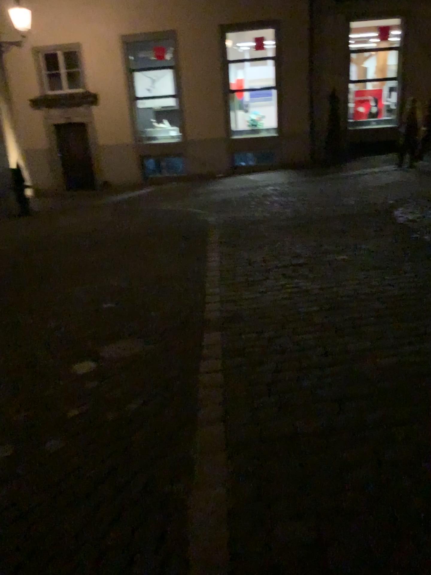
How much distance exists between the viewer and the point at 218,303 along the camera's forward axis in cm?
410

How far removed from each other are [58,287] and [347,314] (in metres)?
2.95

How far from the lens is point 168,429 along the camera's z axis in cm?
242

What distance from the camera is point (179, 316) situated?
3.91 meters

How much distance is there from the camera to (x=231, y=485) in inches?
78.0

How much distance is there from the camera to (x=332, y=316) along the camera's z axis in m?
3.53

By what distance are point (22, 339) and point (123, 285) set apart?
4.47 ft

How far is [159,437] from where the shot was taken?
7.72ft

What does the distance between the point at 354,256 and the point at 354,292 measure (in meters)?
1.04

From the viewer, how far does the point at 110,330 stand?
12.3ft

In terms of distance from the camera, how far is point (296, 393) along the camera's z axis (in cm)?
260

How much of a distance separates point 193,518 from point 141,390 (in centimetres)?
106

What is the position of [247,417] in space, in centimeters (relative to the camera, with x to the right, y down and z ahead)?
(16, 69, 243)

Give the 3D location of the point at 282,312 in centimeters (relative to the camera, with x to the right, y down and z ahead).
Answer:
(53, 24, 373)

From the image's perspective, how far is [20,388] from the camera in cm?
290

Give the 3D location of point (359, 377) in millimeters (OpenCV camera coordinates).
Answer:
(803, 534, 2664)
